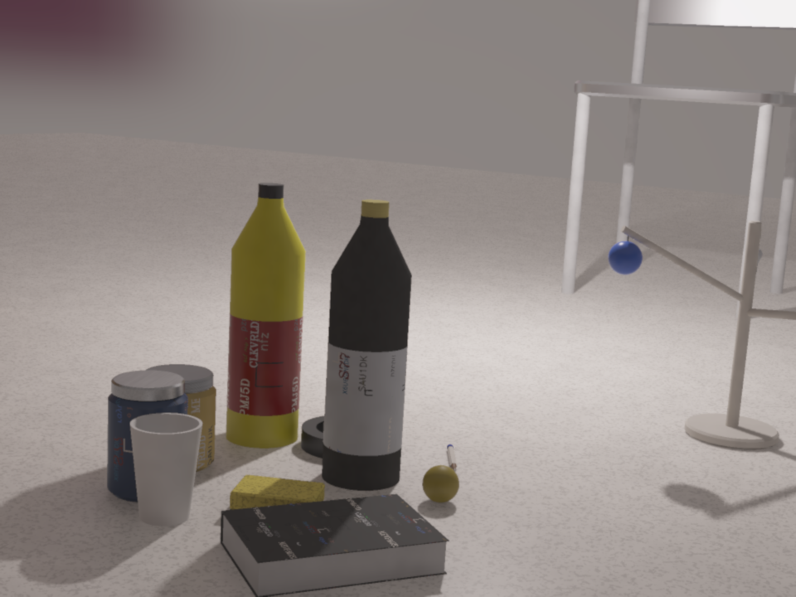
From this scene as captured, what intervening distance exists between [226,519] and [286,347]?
0.323m

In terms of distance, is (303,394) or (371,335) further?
(303,394)

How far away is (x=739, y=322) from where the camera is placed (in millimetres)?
1508

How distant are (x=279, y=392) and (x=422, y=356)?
54.7 centimetres

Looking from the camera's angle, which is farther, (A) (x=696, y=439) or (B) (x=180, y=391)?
(A) (x=696, y=439)

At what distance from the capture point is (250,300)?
53.06 inches

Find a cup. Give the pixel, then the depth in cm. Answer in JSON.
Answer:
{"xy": [165, 465], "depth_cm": 111.1}

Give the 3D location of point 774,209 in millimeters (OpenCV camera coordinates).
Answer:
(1558, -369, 4794)

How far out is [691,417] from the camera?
5.141 feet

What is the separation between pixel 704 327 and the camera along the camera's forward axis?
7.385 feet

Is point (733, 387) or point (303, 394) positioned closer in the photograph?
point (733, 387)

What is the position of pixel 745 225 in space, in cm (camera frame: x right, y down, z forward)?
(123.9, -26.2, 413.0)

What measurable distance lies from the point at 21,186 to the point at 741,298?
3.112 meters

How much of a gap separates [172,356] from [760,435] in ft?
2.873

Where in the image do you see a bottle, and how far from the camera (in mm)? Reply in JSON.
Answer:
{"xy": [265, 327], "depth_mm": 1351}

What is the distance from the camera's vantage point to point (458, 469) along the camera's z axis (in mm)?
1344

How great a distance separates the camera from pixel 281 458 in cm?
134.9

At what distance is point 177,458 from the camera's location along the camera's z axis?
3.651 ft

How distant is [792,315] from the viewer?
1453 mm
